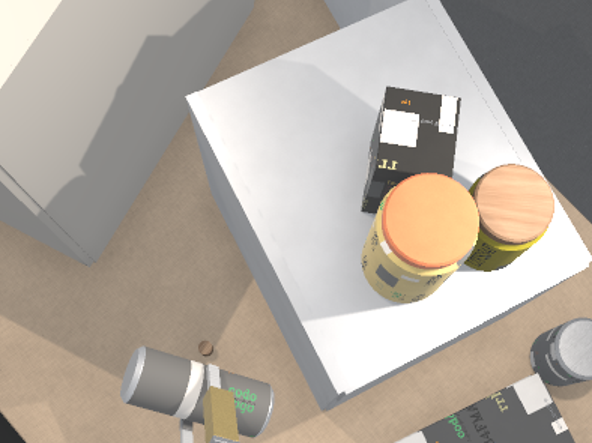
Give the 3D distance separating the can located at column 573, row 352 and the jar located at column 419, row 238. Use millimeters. 430mm
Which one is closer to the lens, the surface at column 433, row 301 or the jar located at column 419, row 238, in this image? the jar located at column 419, row 238
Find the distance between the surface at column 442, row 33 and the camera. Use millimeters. 840mm
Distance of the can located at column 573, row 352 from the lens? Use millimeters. 960mm
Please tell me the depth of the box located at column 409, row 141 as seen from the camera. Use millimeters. 672mm
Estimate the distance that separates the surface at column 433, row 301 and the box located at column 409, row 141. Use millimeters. 172mm
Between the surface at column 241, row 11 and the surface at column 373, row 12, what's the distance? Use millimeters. 209mm
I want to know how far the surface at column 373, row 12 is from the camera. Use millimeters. 1030mm
